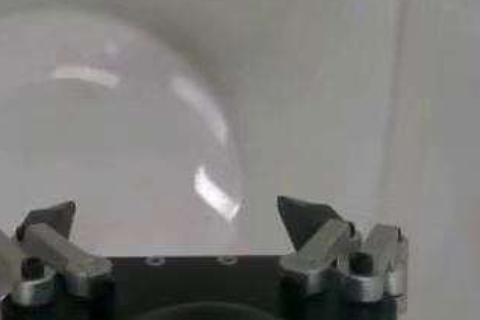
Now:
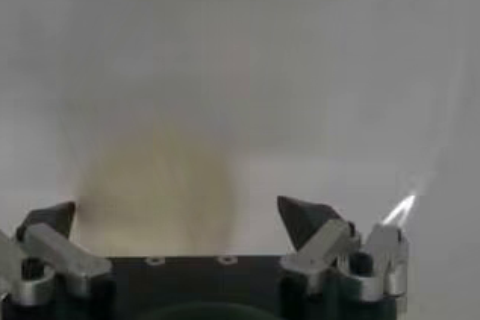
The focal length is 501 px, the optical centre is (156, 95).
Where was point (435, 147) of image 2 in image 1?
hidden
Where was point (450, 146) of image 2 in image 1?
hidden
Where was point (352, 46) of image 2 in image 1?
[173, 216]
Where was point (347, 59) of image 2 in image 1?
[169, 224]
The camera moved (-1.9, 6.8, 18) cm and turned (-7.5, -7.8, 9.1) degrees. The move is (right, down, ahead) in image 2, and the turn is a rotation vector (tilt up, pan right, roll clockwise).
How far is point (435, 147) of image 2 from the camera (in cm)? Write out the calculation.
Same point in image 1: hidden, so can't triangulate
Depth ≈ 28.6 cm
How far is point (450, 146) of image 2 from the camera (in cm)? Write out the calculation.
Same point in image 1: hidden, so can't triangulate
Depth ≈ 30.2 cm
